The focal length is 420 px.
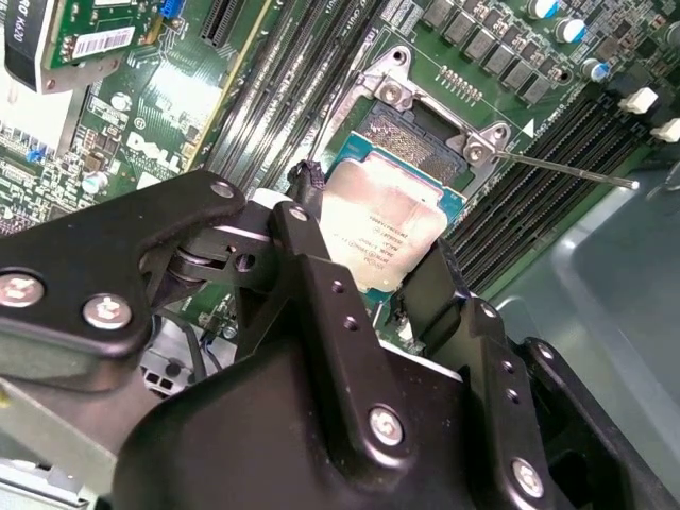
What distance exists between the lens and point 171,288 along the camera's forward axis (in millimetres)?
102

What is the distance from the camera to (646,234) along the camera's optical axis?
17.7 centimetres

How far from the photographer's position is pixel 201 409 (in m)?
0.06

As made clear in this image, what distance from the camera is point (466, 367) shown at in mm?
101

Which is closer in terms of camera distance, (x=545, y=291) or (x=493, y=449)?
(x=493, y=449)

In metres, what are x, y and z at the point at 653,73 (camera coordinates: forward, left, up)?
(0.172, -0.130, 0.074)

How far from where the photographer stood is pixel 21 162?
20.7cm

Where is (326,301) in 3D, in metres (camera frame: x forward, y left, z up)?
(0.082, 0.002, -0.010)

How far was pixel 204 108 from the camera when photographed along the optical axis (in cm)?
18.9

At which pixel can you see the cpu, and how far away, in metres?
(383, 225), 0.147 metres

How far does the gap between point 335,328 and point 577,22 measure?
157mm

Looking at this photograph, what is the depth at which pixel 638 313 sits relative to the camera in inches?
6.32

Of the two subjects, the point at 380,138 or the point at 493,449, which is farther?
the point at 380,138

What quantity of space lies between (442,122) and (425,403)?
0.14m

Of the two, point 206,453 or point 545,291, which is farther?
point 545,291

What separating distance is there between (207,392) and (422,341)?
0.09 meters

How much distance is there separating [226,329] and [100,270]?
19.9cm

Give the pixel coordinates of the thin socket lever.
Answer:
[563,169]

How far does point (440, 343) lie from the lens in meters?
0.13
